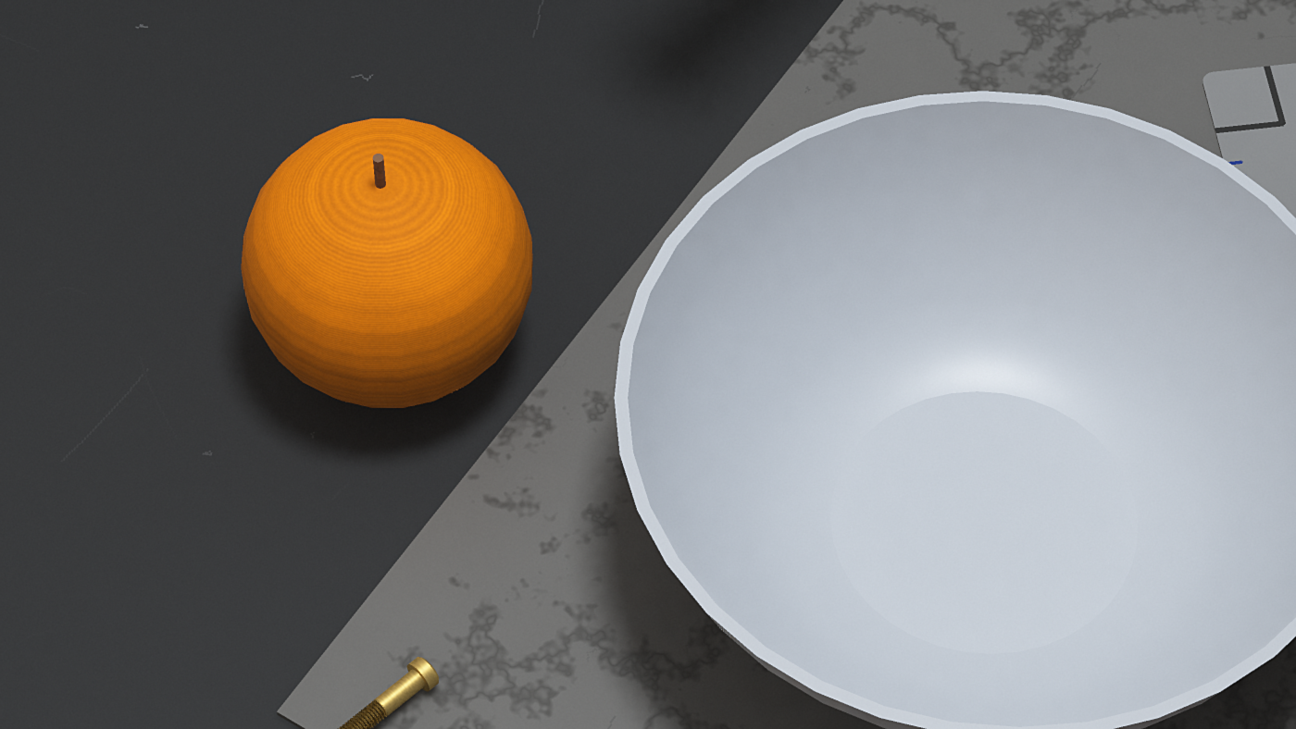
Point 1150,562 sits 937 millimeters from the camera.
The bowl at 977,414 is at a depth of 960 millimeters.
Point 965,131 is at a depth of 951 millimeters.
From the lens, point 741,282 is about 945 millimeters away.
The z-distance from the camera to point 1176,425 is 952 millimeters.
Measured from the camera, point 1227,638 is 902 millimeters away.
The depth at point 1256,55 is 1025 millimeters.
From the viewpoint of this photo, point 336,655 is 928 millimeters away.
